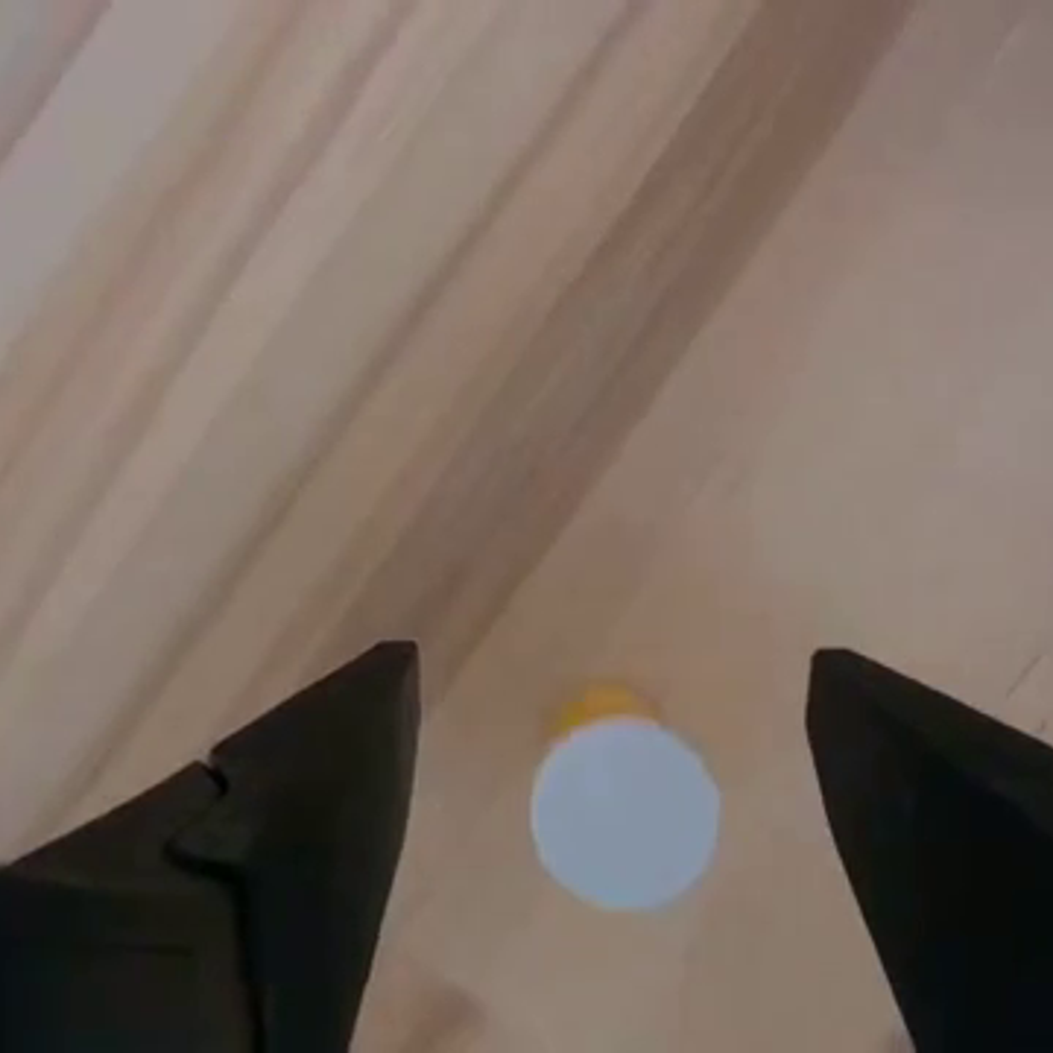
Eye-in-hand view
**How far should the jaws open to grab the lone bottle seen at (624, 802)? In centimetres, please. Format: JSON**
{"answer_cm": 2.7}

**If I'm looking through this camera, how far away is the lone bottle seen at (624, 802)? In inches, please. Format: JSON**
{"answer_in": 5.2}

